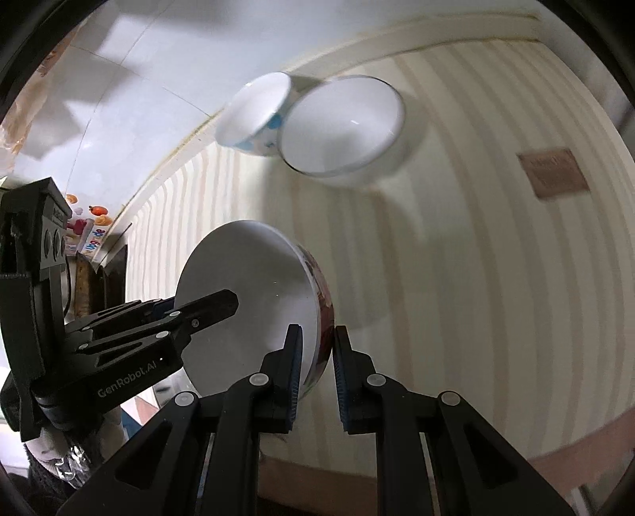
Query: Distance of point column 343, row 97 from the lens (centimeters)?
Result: It's 18.3 cm away.
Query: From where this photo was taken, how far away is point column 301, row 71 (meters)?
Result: The depth is 0.243 m.
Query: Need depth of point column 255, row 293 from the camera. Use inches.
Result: The camera is 6.6 in from point column 255, row 293.
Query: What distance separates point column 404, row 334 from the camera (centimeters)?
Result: 18.1 cm or so.
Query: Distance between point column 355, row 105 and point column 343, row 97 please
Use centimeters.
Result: Around 1.3 cm, point to point.
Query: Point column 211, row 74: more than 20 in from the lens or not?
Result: no
